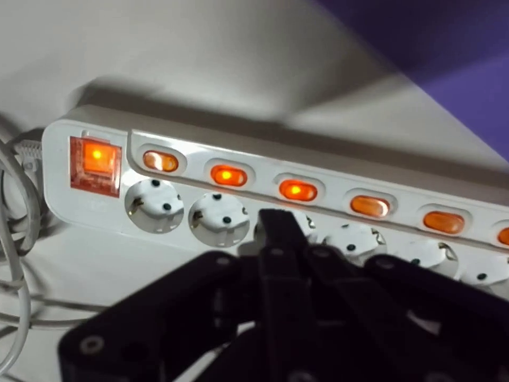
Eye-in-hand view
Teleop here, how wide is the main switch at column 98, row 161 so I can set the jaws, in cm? Around 3 centimeters, I'd say.
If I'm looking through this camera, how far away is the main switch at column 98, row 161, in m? The main switch at column 98, row 161 sits about 0.24 meters away.
